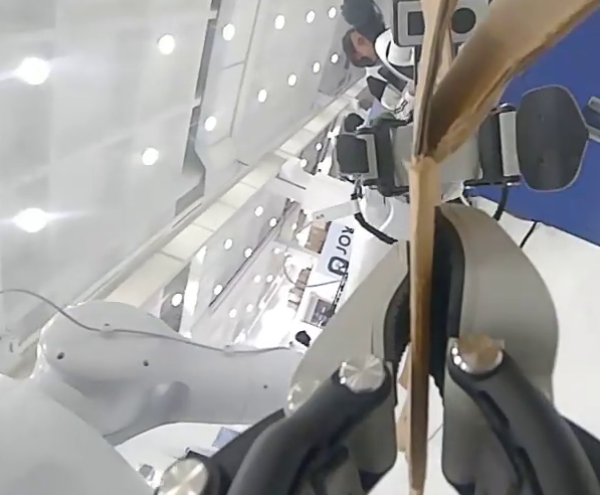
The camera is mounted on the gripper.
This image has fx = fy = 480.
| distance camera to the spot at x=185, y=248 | 5.99 m |
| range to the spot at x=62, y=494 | 0.33 m |
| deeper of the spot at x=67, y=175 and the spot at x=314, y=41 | The spot at x=314, y=41 |
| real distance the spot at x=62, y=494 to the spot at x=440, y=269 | 0.33 m |
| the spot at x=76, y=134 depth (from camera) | 4.51 m |
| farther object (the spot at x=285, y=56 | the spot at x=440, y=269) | The spot at x=285, y=56 |
